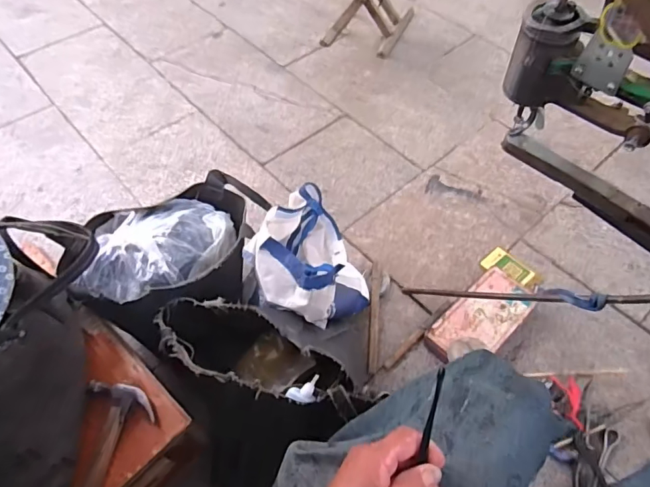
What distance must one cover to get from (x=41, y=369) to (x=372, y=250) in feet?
2.167

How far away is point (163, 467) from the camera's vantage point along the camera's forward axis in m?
0.675

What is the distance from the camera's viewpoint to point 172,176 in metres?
1.145

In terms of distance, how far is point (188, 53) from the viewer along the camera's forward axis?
4.489ft

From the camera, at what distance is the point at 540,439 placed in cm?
41.3

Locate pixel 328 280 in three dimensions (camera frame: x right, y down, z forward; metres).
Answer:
(0.007, 0.056, 0.704)

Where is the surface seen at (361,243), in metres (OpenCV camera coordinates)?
(0.083, -0.001, 1.031)

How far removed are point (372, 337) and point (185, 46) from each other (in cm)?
103.9

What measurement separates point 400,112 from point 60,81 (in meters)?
0.936

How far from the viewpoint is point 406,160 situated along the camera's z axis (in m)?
1.143

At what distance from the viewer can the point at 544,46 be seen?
1.461ft

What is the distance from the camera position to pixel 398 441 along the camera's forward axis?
35.2cm

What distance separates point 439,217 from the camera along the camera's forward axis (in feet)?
3.453

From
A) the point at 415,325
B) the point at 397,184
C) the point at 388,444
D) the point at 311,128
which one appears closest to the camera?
the point at 388,444

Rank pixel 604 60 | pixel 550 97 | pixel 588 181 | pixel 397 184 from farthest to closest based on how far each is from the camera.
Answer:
1. pixel 397 184
2. pixel 588 181
3. pixel 550 97
4. pixel 604 60

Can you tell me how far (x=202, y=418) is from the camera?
30.53 inches

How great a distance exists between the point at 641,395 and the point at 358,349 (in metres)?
0.505

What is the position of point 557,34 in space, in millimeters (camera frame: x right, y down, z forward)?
(222, -200, 430)

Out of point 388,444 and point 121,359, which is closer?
point 388,444

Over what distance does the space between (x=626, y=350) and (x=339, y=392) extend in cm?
57.4

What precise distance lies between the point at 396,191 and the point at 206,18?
2.821 ft

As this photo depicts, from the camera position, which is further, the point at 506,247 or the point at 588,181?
the point at 506,247

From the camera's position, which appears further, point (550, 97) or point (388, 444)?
point (550, 97)
